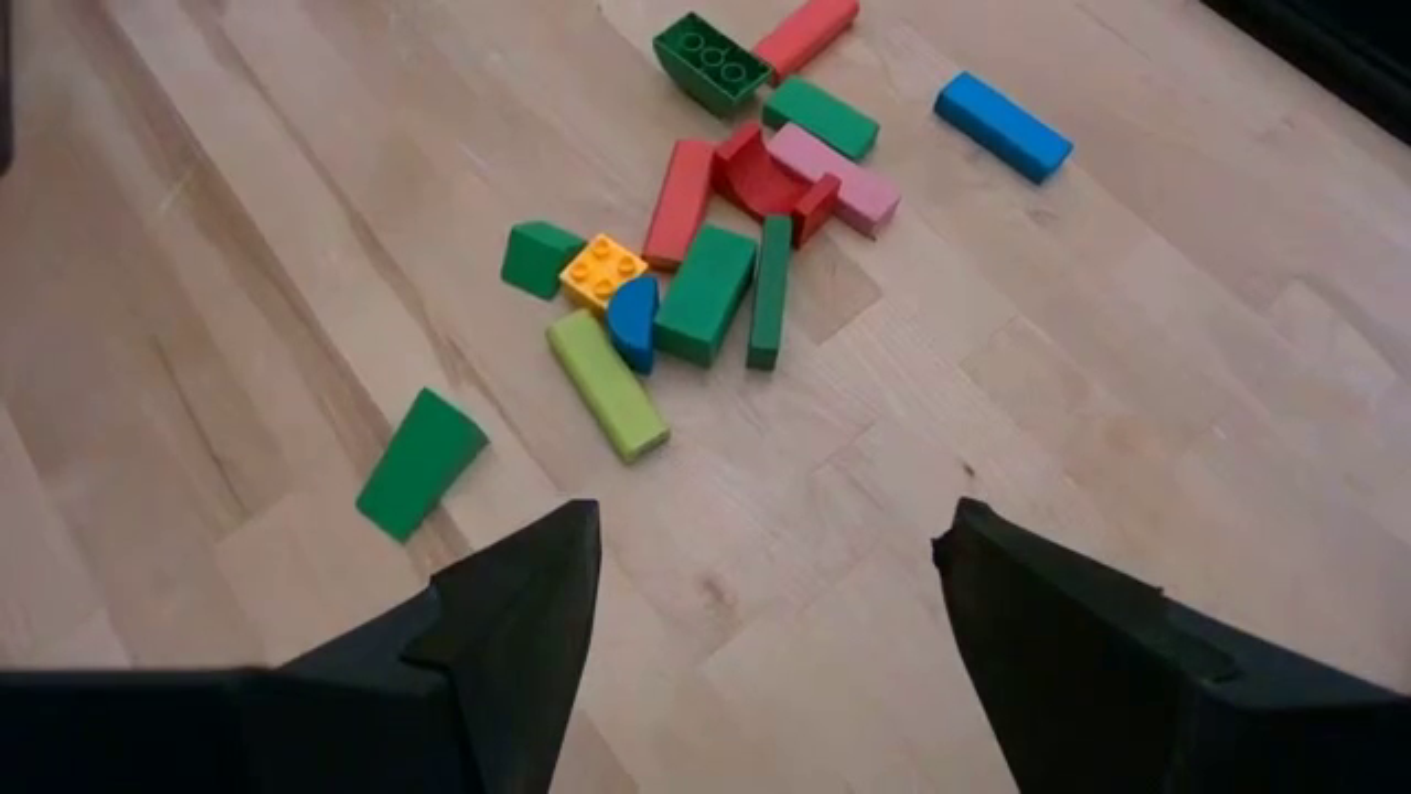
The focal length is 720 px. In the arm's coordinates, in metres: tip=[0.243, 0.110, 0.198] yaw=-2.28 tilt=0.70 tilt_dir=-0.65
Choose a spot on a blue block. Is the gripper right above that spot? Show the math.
Blue block: at (993, 120)
Where the gripper would land: (759, 608)
Offset right in the image ≈ 0.133 m
Offset up in the image ≈ 0.259 m
Image right, in the arm's axes = (cos(yaw), sin(yaw)) = (cos(-2.28), sin(-2.28)) = (-0.651, -0.759)
Image up, in the arm's axes = (-sin(yaw), cos(yaw)) = (0.759, -0.651)
Move = offset right × image right + offset up × image up = 0.133 × (-0.651, -0.759) + 0.259 × (0.759, -0.651) = (0.110, -0.270) m
Target = tip + move = (0.243, 0.110) + (0.110, -0.270) = (0.353, -0.160) m
Distance to move = √(0.110² + (-0.270)²) = 0.292 m
Lined up (within 0.02 m)? 0.292 ≥ 0.02, so no
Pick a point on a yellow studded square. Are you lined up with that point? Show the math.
Yellow studded square: at (605, 265)
Where the gripper would land: (759, 608)
Offset right in the image ≈ -0.074 m
Offset up in the image ≈ 0.161 m
Image right, in the arm's axes = (cos(yaw), sin(yaw)) = (cos(-2.28), sin(-2.28)) = (-0.651, -0.759)
Image up, in the arm's axes = (-sin(yaw), cos(yaw)) = (0.759, -0.651)
Move = offset right × image right + offset up × image up = -0.074 × (-0.651, -0.759) + 0.161 × (0.759, -0.651) = (0.170, -0.049) m
Target = tip + move = (0.243, 0.110) + (0.170, -0.049) = (0.413, 0.061) m
Distance to move = √(0.170² + (-0.049)²) = 0.177 m
Lined up (within 0.02 m)? 0.177 ≥ 0.02, so no
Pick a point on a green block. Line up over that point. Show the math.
Green block: at (437, 440)
Where the gripper would land: (759, 608)
Offset right in the image ≈ -0.145 m
Offset up in the image ≈ 0.072 m
Image right, in the arm's axes = (cos(yaw), sin(yaw)) = (cos(-2.28), sin(-2.28)) = (-0.651, -0.759)
Image up, in the arm's axes = (-sin(yaw), cos(yaw)) = (0.759, -0.651)
Move = offset right × image right + offset up × image up = -0.145 × (-0.651, -0.759) + 0.072 × (0.759, -0.651) = (0.149, 0.063) m
Target = tip + move = (0.243, 0.110) + (0.149, 0.063) = (0.392, 0.173) m
Distance to move = √(0.149² + 0.063²) = 0.162 m
Lined up before moving (within 0.02 m)? 0.162 ≥ 0.02, so no
